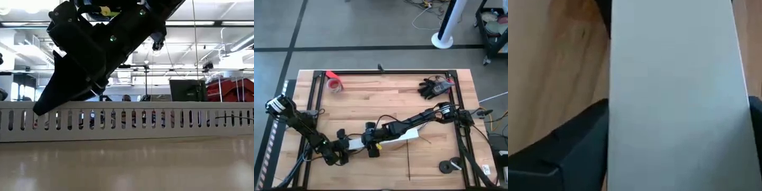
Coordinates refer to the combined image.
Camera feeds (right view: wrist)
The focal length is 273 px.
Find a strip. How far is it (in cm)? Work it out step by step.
Position in the image: (674, 59)
Edges: (610, 78), (744, 78)
Size in pixels = 744 − 610 = 134 px
Actual size ≈ 4.9 cm
Distance = focal length × actual size ÷ size in pixels = 273 × 4.9 ÷ 134 = 10.0 cm
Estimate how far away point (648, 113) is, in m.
0.09
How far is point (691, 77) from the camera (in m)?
0.10
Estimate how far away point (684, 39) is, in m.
0.11
